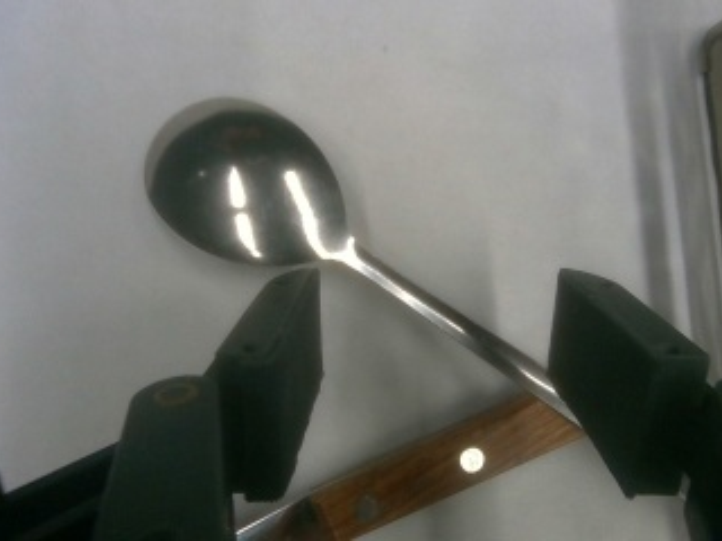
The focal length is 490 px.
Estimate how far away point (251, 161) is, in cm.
11.4
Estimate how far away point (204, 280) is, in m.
0.119
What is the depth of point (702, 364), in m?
0.064
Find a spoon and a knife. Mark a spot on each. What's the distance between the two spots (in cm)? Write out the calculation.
Spoon: pixel (244, 194), depth ~ 11.3 cm
Knife: pixel (517, 431), depth ~ 11.7 cm
Difference across the image ~ 8.5 cm
Depth difference = 11.7 - 11.3 = 0.4 cm
Total distance = sqrt(difference across the image**2 + depth difference**2) = sqrt(8.5**2 + 0.4**2) = 8.5 cm
